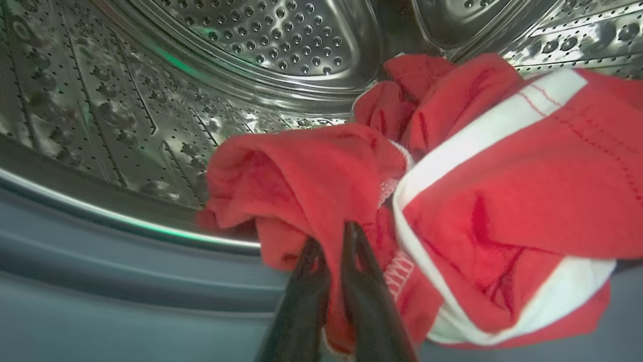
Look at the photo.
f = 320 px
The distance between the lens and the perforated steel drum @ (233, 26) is 13.1 inches.
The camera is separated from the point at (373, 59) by 13.8 inches.
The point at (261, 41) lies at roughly 13.4 inches from the camera.
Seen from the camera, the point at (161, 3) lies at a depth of 12.6 inches.
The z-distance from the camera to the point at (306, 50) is 13.7 inches.
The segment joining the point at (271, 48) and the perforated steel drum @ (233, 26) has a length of 1.7 inches.
